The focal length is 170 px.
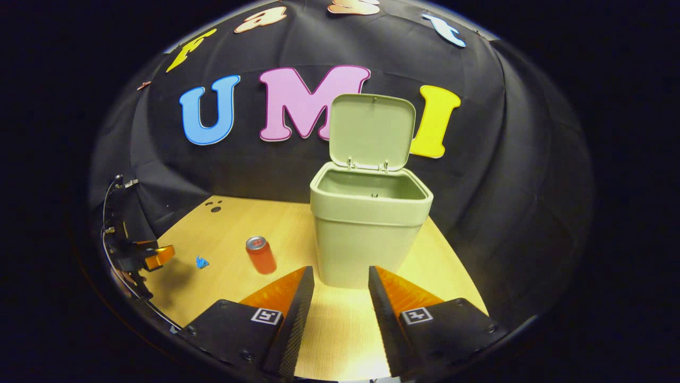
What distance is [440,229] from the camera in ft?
2.571

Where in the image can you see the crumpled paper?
(202, 261)

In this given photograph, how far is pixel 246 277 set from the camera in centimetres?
35.0

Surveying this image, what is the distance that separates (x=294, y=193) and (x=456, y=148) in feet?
2.252

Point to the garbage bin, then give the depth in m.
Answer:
[368,234], 0.243 m

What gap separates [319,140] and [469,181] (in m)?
0.659

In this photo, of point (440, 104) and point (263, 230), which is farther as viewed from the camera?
point (263, 230)

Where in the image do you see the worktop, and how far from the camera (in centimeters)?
(340, 319), 26.4 centimeters

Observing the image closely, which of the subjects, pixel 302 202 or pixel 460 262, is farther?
pixel 302 202

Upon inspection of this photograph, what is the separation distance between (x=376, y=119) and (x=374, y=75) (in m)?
0.226

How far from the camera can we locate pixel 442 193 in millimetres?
649

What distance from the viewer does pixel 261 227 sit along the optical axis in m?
0.577

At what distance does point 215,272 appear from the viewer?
1.114 feet

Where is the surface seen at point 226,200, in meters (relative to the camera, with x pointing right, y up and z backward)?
(-0.606, -0.022, -0.766)

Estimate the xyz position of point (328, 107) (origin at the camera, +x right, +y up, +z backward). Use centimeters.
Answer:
(-3.6, 30.5, -45.4)

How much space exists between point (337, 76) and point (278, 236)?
0.608m

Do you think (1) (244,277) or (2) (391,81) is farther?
(2) (391,81)

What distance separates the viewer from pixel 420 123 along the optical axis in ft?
1.537

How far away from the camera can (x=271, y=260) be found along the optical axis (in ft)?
1.207

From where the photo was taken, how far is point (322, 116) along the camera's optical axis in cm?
47.2

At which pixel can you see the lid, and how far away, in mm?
[372,130], 351 mm

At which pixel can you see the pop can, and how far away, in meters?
(261, 254), 0.334 meters
